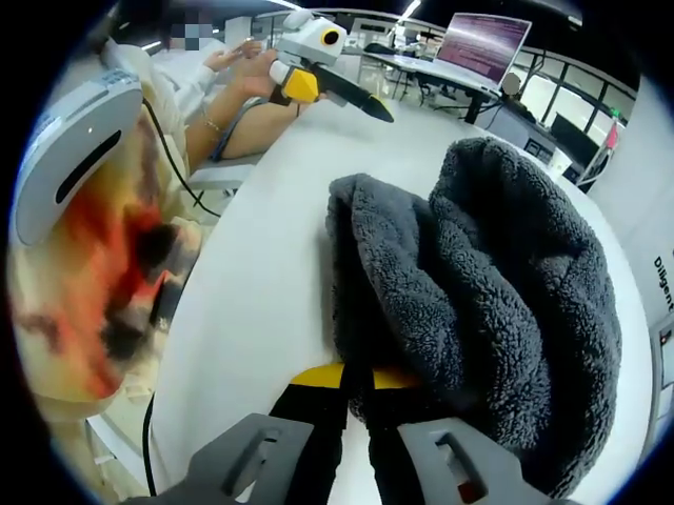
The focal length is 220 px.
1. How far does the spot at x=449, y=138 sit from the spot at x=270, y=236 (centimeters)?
38.2 centimeters
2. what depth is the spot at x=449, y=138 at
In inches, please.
13.8 inches
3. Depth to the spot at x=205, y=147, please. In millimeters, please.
303 millimeters
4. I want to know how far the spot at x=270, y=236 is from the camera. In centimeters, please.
16.8 centimeters
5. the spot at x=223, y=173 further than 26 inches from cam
no
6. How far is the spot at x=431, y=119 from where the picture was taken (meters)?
0.409 meters
